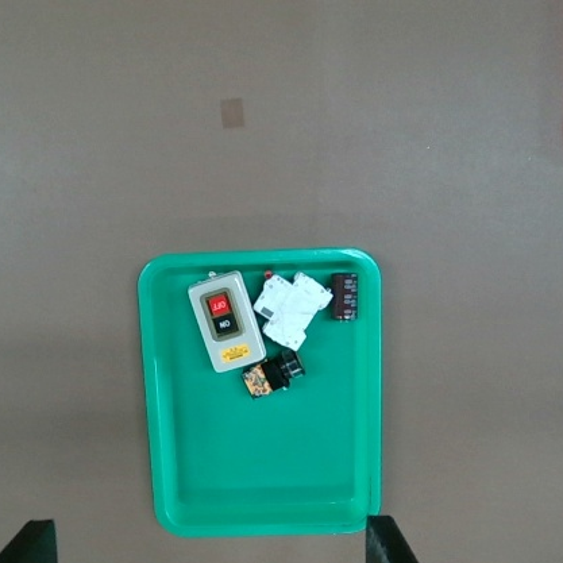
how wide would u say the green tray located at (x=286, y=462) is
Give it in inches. 10 in.
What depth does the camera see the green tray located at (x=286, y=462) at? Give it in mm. 629 mm.
